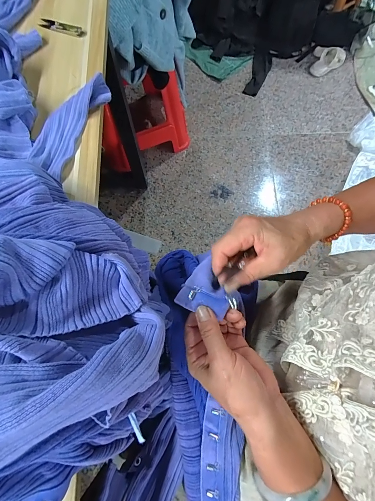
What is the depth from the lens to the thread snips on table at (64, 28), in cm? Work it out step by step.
Opposite edges: (39, 22), (86, 33)
True size parallel to the image plane ~ 9.7 cm
Size in pixels = sqrt((86 - 39)**2 + (33 - 22)**2) = 48 px
Focal length ~ 250 px
Depth = focal length * true size / size in pixels = 250 * 9.7 / 48 = 50.5 cm
